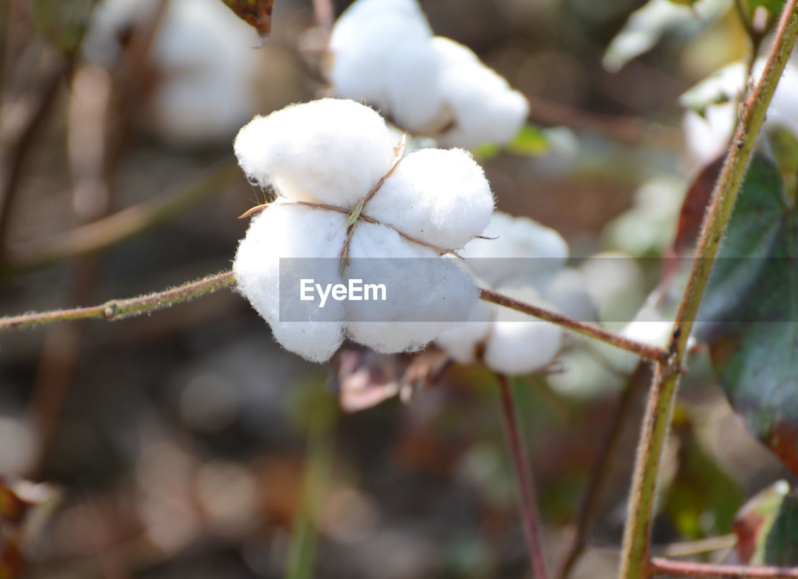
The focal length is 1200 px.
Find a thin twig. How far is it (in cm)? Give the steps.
Pixel: (577, 325)
Edge pixels: (479, 291), (666, 357)
Size in the image = √((666 - 479)² + (357 - 291)²) = 198 px
Physical size ≈ 5.0 cm
Depth = focal length · physical size / size in the image = 1200 · 5.0 / 198 = 30.3 cm
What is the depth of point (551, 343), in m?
0.366
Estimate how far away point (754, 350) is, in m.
0.360
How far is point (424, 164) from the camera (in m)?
0.287
